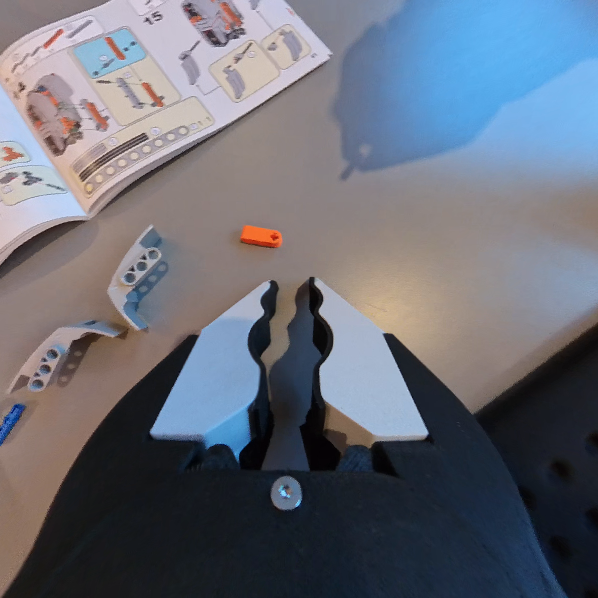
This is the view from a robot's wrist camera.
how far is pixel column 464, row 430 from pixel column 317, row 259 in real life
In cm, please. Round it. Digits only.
11
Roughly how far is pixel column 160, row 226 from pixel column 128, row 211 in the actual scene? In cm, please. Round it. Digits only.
2
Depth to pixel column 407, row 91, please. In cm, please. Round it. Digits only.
17
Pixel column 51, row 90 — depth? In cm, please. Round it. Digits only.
17
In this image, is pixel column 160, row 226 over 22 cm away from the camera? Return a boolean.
False
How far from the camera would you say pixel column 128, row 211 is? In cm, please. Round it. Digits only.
16
